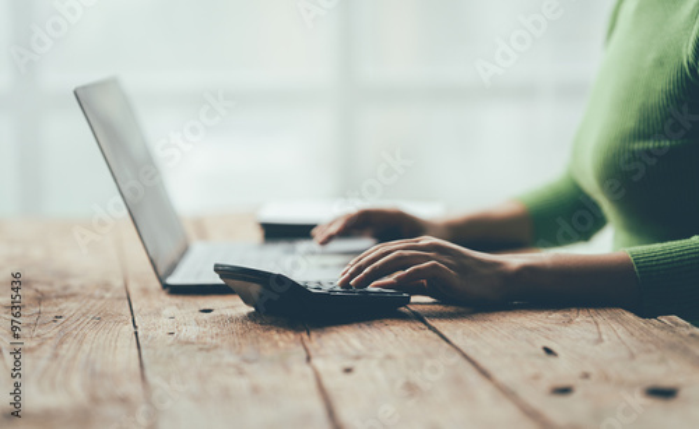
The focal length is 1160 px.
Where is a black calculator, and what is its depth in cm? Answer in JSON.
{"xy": [305, 294], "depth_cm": 104.7}
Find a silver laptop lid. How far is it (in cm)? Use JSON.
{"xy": [134, 172], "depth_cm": 123.6}
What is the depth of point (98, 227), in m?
1.478
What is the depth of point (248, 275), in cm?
104.5
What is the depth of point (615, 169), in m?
1.253
